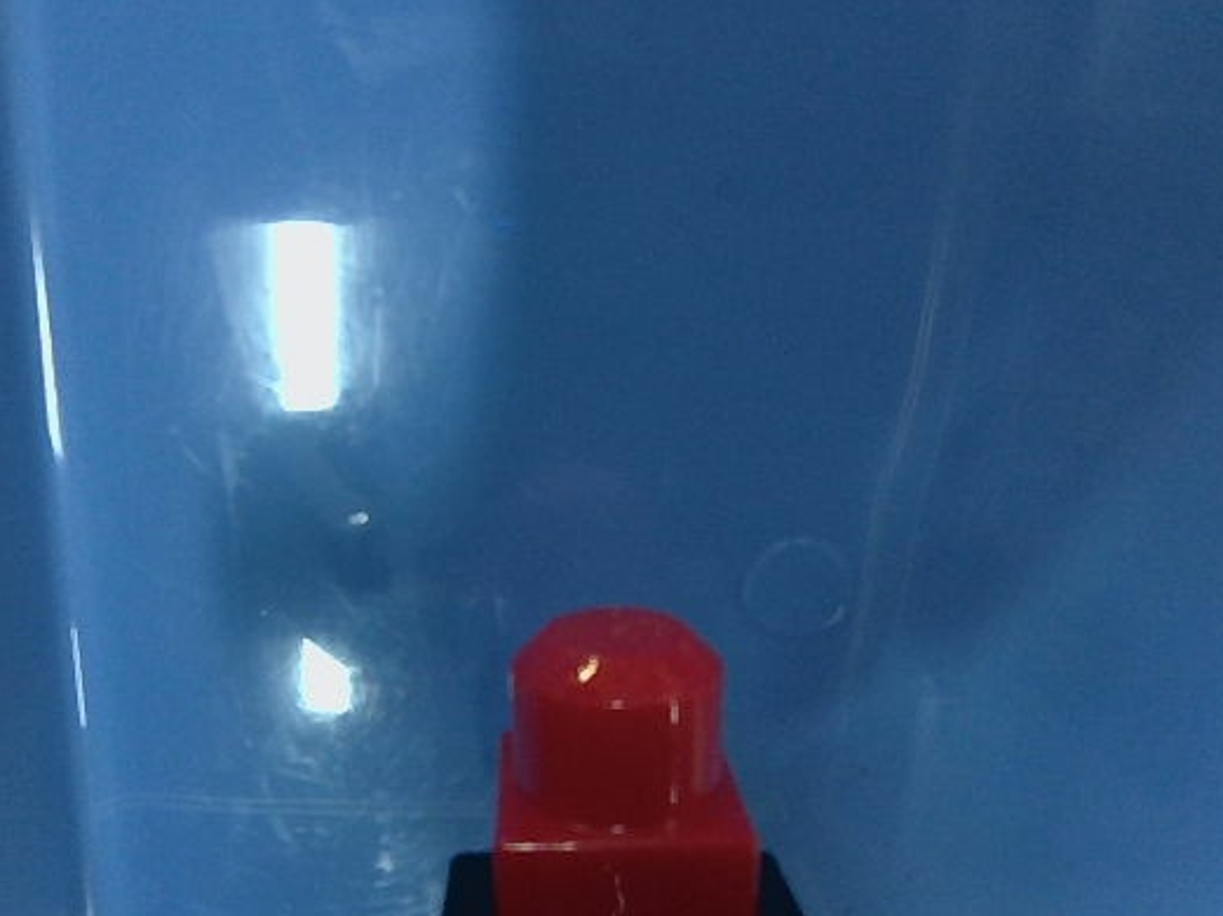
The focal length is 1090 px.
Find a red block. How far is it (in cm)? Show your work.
Pixel: (627, 851)
Endpoints: (496, 847), (759, 847)
Apparent size = 759 − 496 = 263 px
Physical size ≈ 3.1 cm
Depth = focal length × physical size ÷ apparent size = 1090 × 3.1 ÷ 263 = 12.8 cm
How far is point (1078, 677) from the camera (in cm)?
17.1
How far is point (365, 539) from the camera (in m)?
0.156
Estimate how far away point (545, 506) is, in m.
0.156
